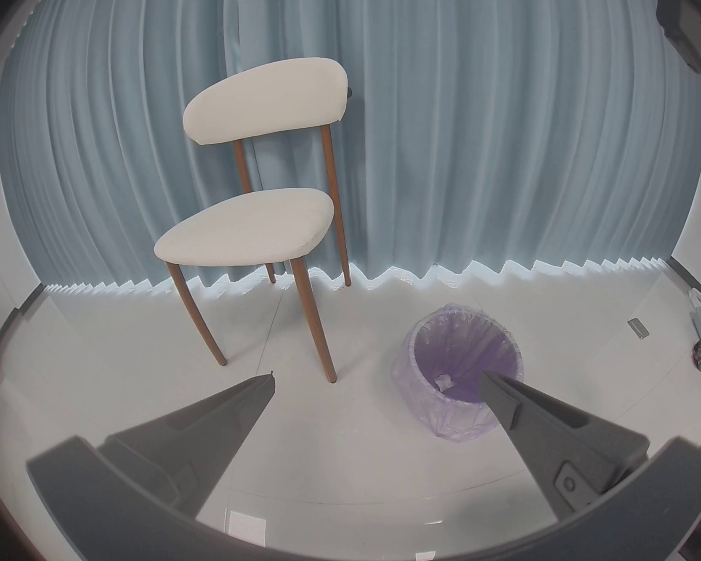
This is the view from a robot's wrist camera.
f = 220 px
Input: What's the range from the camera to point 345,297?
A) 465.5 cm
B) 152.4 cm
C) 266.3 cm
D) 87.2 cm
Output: D) 87.2 cm
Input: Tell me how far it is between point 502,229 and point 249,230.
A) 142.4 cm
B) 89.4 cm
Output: B) 89.4 cm
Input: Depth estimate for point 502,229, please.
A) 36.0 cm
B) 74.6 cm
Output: B) 74.6 cm
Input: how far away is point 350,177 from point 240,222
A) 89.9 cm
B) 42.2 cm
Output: B) 42.2 cm
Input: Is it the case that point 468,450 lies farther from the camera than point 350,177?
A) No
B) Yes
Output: A) No
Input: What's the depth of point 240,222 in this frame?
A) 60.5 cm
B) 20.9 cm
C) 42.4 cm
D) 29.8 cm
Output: C) 42.4 cm
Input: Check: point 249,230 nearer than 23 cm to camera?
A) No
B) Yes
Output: A) No
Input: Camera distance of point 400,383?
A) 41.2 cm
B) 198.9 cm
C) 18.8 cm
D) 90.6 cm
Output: A) 41.2 cm
